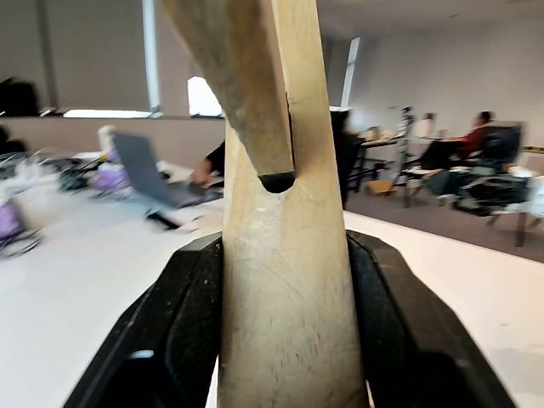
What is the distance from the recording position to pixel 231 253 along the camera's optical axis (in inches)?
3.21

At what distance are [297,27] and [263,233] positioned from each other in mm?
87

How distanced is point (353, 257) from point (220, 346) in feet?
0.15

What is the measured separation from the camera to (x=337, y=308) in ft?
0.24

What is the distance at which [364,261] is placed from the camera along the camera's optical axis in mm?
72

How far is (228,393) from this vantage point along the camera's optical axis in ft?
0.23

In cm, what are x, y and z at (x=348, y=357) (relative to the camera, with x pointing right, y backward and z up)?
(1.8, -6.9, -3.7)

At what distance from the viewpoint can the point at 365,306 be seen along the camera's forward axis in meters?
0.07

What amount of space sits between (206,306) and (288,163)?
0.05 metres

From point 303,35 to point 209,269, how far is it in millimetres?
99

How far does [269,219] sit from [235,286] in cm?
2.3

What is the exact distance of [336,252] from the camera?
0.254 feet

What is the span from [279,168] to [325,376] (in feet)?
0.19

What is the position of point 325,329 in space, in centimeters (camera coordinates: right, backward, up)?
(1.3, -7.1, -3.0)

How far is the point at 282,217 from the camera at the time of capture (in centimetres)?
8.2

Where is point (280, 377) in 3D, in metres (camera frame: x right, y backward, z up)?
(0.001, -0.070, -0.042)

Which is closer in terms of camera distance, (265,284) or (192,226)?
(265,284)

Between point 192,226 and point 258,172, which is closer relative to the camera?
point 258,172

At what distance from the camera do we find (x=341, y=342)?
7.0 centimetres

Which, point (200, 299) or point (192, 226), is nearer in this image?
point (200, 299)

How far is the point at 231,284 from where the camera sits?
0.08 m
